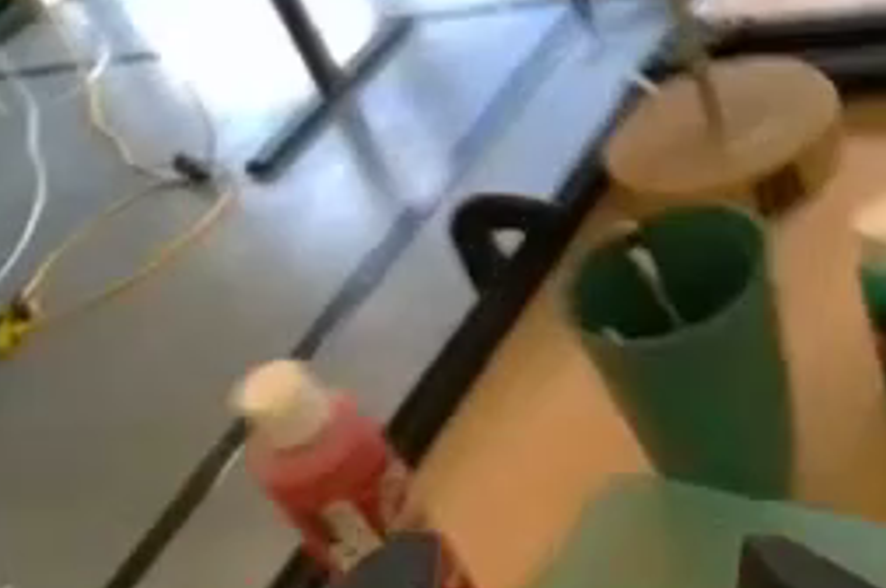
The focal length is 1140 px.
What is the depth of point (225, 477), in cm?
211.3
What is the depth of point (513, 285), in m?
0.67
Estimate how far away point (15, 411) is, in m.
2.59
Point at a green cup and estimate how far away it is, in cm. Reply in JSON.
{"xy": [691, 369], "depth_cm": 42.5}
